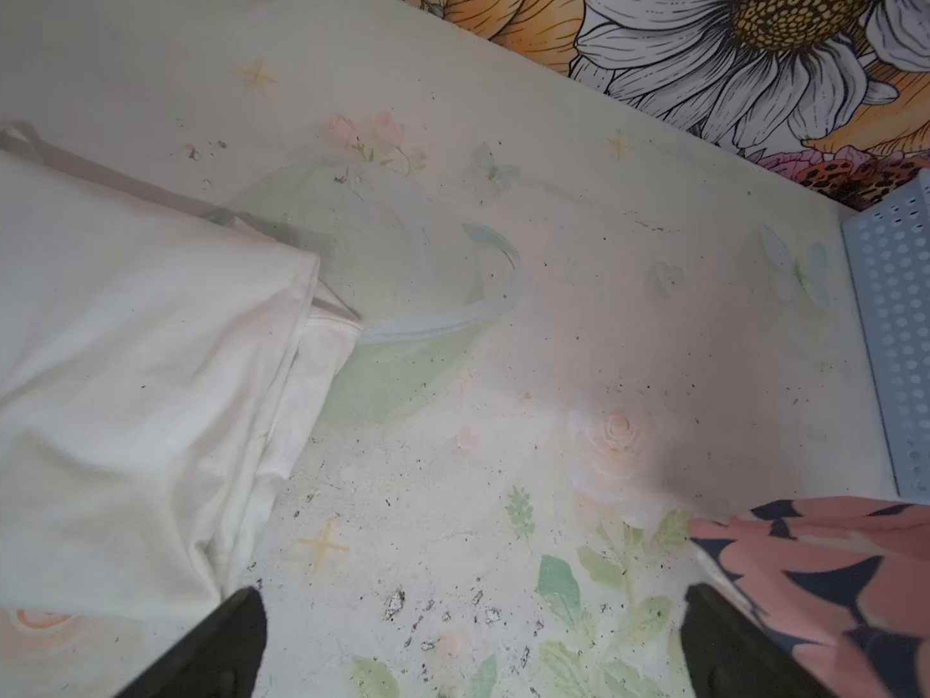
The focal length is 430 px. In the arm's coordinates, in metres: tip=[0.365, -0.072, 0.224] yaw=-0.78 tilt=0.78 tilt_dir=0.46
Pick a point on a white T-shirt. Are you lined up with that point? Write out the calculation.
White T-shirt: pixel (78, 371)
Going straight down, the gripper lands at: (374, 535)
Error right in the picture: about -0.168 m
Error up in the picture: about 0.086 m
Picture right, in the arm's axes = (cos(yaw), sin(yaw)) = (cos(-0.78), sin(-0.78)) = (0.711, -0.703)
Picture up, in the arm's axes = (-sin(yaw), cos(yaw)) = (0.703, 0.711)
Move = error right * picture right + error up * picture up = -0.168 * (0.711, -0.703) + 0.086 * (0.703, 0.711) = (-0.059, 0.179) m
New position = tip + move = (0.365, -0.072) + (-0.059, 0.179) = (0.306, 0.107) m
Length of the move = sqrt((-0.059)^2 + 0.179^2) = 0.188 m
Lined up (within 0.02 m)? 0.188 >= 0.02, so no
